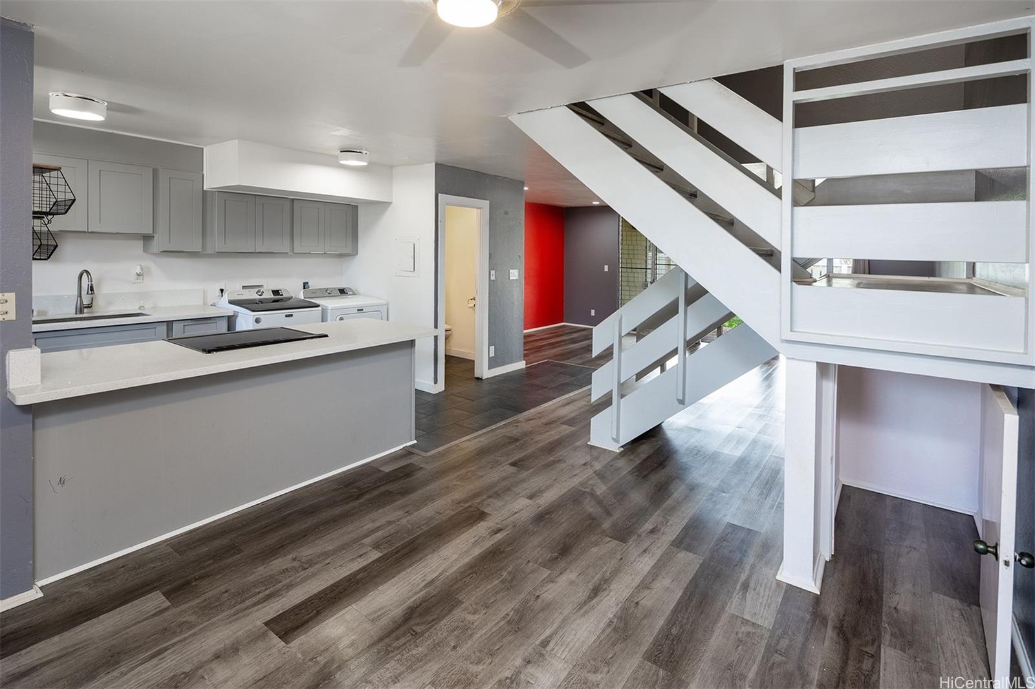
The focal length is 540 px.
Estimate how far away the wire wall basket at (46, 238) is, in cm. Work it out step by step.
Endpoints: (44, 217), (44, 260)
Actual size ≈ 33.3 cm
Size in pixels = 260 − 217 = 43 px
Distance = focal length × actual size / size in pixels = 540 × 33.3 / 43 = 418.2 cm
